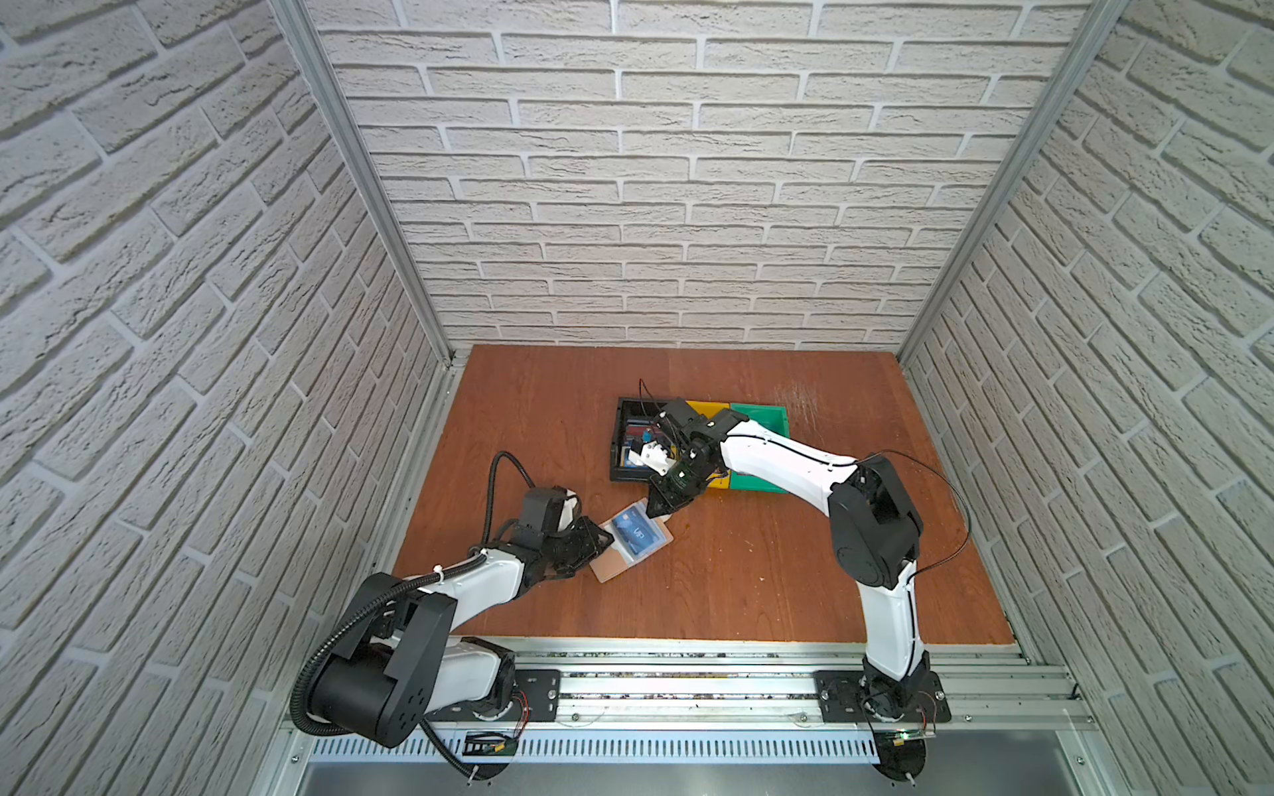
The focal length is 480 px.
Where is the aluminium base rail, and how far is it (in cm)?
(602, 691), 77.0 cm
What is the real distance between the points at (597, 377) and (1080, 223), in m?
0.960
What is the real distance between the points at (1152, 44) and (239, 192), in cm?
125.2
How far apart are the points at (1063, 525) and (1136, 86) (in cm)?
66.2
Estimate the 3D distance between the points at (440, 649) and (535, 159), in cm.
82.6
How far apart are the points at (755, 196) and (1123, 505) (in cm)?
78.5
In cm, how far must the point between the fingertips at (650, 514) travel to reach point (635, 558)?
8.9
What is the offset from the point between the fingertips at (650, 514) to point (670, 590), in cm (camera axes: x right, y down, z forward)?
3.6, 13.3, -1.7
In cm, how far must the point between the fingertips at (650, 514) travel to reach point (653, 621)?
18.2
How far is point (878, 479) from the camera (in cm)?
57.1
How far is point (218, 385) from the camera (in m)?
0.602
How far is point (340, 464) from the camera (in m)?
0.852
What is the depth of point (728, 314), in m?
1.196
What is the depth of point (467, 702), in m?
0.690
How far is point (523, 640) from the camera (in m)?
0.817
